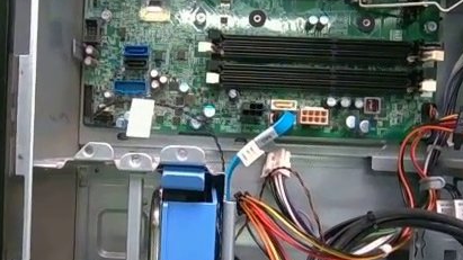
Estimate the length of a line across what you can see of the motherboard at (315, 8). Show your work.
True span ≈ 24.2 cm
Opposite edges: (86, 5), (440, 11)
Apparent span = √((440 - 86)² + (11 - 5)²) = 354 px
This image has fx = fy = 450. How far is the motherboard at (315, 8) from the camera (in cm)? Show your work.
Distance = focal length × true span / apparent span = 450 × 24.2 / 354 = 30.8 cm
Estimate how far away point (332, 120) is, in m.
0.304
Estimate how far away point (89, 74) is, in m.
0.311
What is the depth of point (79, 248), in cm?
32.8
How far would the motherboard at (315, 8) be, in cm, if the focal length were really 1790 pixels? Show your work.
Distance = focal length × true span / apparent span = 1790 × 24.2 / 354 = 122.4 cm
